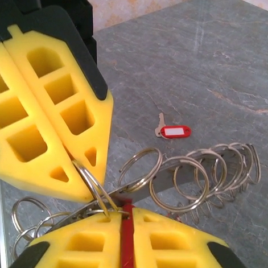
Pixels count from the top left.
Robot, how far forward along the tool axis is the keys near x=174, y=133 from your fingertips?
Approximately 25.3 cm
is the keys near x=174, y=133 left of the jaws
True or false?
False
